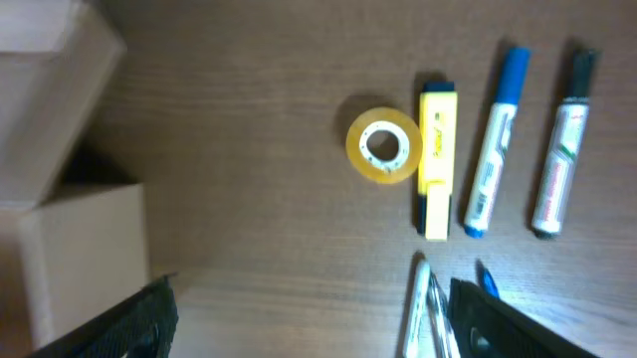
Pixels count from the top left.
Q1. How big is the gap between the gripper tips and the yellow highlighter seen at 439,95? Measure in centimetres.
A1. 18.9 cm

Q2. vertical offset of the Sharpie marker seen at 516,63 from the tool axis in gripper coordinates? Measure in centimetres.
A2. 5.1 cm up

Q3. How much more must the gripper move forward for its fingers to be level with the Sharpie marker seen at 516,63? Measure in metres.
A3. 0.168 m

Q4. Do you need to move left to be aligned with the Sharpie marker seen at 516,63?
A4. no

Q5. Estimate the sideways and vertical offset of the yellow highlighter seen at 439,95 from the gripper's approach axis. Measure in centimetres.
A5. 8.8 cm right and 2.9 cm up

